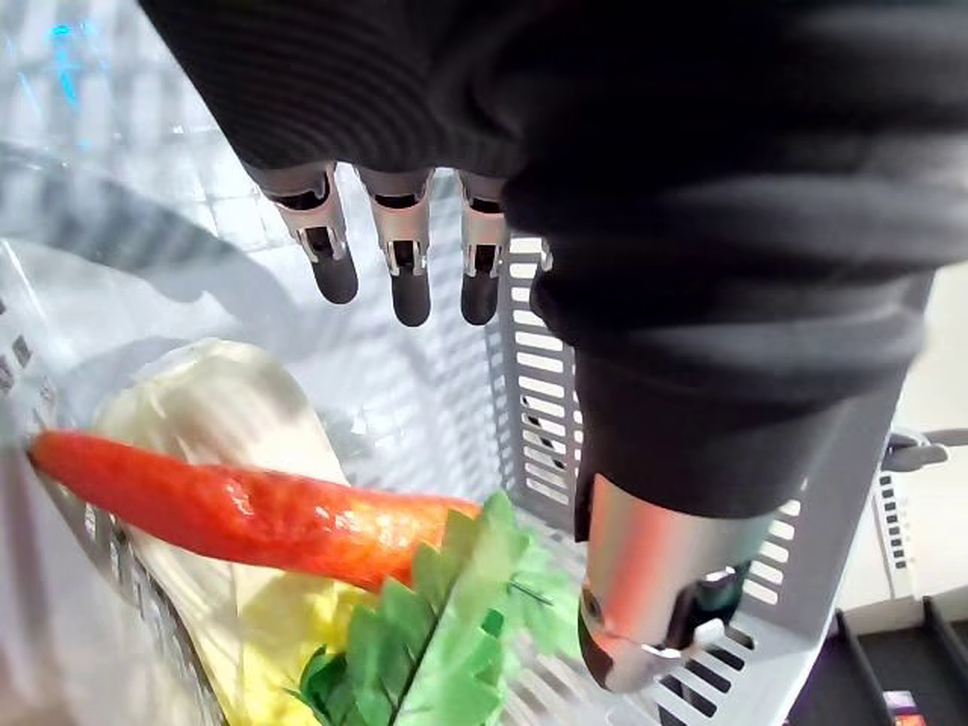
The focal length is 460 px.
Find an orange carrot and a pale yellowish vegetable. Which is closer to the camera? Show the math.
Orange carrot: at (259, 507), depth ≈ 14.6 cm
Pale yellowish vegetable: at (229, 416), depth ≈ 18.0 cm
Depths: 14.6 < 18.0
Answer: orange carrot
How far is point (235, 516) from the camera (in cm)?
14.3
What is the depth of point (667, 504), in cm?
7.9
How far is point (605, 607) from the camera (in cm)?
9.9
